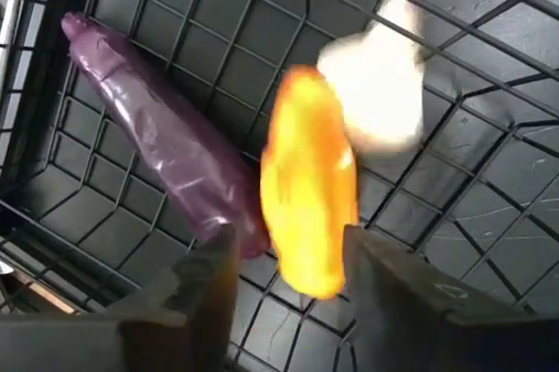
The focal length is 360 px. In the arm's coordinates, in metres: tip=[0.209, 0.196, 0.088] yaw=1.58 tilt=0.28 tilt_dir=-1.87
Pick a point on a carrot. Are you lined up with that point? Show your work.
Carrot: pixel (313, 211)
Where the gripper would land: (310, 198)
Error right in the image ~ 0.002 m
Error up in the image ~ -0.006 m
Image right, in the arm's axes = (cos(yaw), sin(yaw)) = (cos(1.58), sin(1.58)) = (-0.009, 1.000)
Image up, in the arm's axes = (-sin(yaw), cos(yaw)) = (-1.000, -0.009)
Move = error right * image right + error up * image up = 0.002 * (-0.009, 1.000) + (-0.006) * (-1.000, -0.009) = (0.006, 0.002) m
Target = tip + move = (0.209, 0.196) + (0.006, 0.002) = (0.215, 0.198) m
Distance to move = sqrt(0.006**2 + 0.002**2) = 0.006 m
Lined up (within 0.02 m)? 0.006 < 0.02, so yes
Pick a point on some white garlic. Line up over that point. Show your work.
White garlic: pixel (376, 90)
Where the gripper would land: (310, 198)
Error right in the image ~ 0.023 m
Error up in the image ~ 0.044 m
Image right, in the arm's axes = (cos(yaw), sin(yaw)) = (cos(1.58), sin(1.58)) = (-0.009, 1.000)
Image up, in the arm's axes = (-sin(yaw), cos(yaw)) = (-1.000, -0.009)
Move = error right * image right + error up * image up = 0.023 * (-0.009, 1.000) + 0.044 * (-1.000, -0.009) = (-0.044, 0.023) m
Target = tip + move = (0.209, 0.196) + (-0.044, 0.023) = (0.165, 0.219) m
Distance to move = sqrt((-0.044)**2 + 0.023**2) = 0.050 m
Lined up before moving (within 0.02 m)? 0.050 >= 0.02, so no
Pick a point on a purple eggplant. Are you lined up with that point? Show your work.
Purple eggplant: pixel (162, 153)
Where the gripper would land: (310, 198)
Error right in the image ~ -0.071 m
Error up in the image ~ 0.015 m
Image right, in the arm's axes = (cos(yaw), sin(yaw)) = (cos(1.58), sin(1.58)) = (-0.009, 1.000)
Image up, in the arm's axes = (-sin(yaw), cos(yaw)) = (-1.000, -0.009)
Move = error right * image right + error up * image up = -0.071 * (-0.009, 1.000) + 0.015 * (-1.000, -0.009) = (-0.014, -0.071) m
Target = tip + move = (0.209, 0.196) + (-0.014, -0.071) = (0.195, 0.125) m
Distance to move = sqrt((-0.014)**2 + (-0.071)**2) = 0.072 m
Lined up (within 0.02 m)? 0.072 >= 0.02, so no
